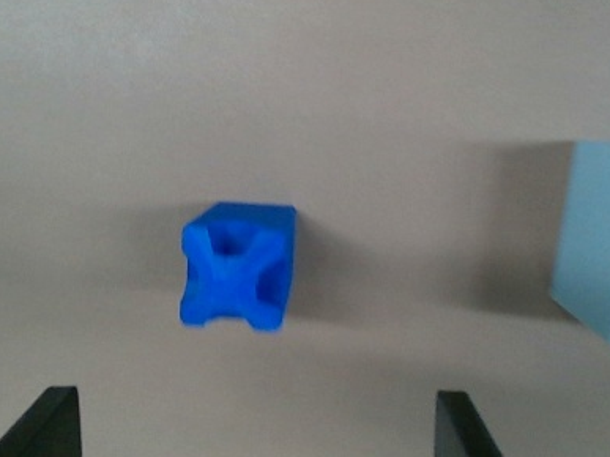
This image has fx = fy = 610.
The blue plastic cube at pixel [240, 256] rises 82 millimetres from the tabletop.
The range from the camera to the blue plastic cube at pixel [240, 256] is 261 millimetres.
